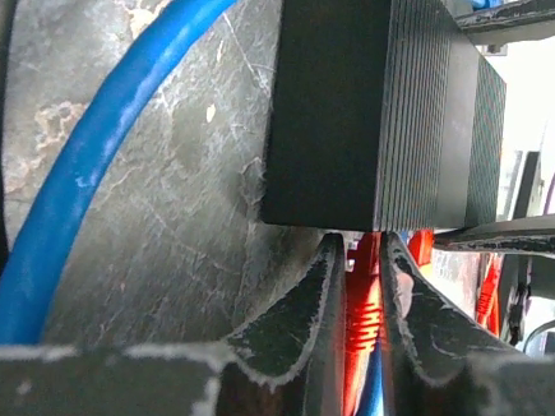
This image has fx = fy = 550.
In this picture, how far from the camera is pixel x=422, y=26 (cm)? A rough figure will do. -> 14 cm.
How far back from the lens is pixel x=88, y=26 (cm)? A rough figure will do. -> 9 cm.
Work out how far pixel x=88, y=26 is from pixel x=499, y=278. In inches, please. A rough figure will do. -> 15 in.
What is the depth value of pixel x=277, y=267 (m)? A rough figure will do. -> 0.14 m.
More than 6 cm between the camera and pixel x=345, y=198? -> Yep.
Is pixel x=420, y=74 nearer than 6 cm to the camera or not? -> Nope.
